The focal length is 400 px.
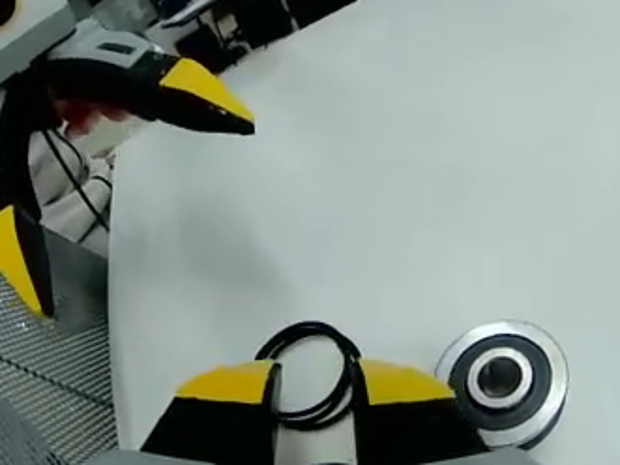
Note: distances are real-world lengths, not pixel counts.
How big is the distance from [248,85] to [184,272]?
11.58 inches

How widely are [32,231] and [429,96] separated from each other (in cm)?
25.6

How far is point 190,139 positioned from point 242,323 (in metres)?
0.269

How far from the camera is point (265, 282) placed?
202mm

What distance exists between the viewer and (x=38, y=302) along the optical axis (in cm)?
11.5

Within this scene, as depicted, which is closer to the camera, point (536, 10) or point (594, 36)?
point (594, 36)

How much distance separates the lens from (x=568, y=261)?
134 mm

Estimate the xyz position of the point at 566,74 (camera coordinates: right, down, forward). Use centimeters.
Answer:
(17.6, -10.0, 21.2)

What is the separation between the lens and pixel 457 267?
15.9cm

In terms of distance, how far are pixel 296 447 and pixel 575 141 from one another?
0.638ft

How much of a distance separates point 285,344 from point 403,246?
6.9cm

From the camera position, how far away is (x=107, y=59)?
16.4 centimetres

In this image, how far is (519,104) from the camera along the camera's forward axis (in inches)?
8.37

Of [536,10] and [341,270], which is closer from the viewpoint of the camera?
[341,270]

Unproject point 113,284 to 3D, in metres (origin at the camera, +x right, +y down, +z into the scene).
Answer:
(-0.141, 0.041, 0.260)

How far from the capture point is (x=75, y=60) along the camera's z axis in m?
0.165

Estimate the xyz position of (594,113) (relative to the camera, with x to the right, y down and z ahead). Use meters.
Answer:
(0.164, -0.061, 0.177)

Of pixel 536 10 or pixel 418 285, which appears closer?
pixel 418 285

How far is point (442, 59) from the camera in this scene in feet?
0.971

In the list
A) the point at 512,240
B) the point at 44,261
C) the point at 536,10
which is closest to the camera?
the point at 44,261

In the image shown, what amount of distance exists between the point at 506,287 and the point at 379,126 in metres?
0.157

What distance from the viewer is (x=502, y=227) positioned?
0.529ft

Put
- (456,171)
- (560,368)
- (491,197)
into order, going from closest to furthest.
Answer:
(560,368) < (491,197) < (456,171)
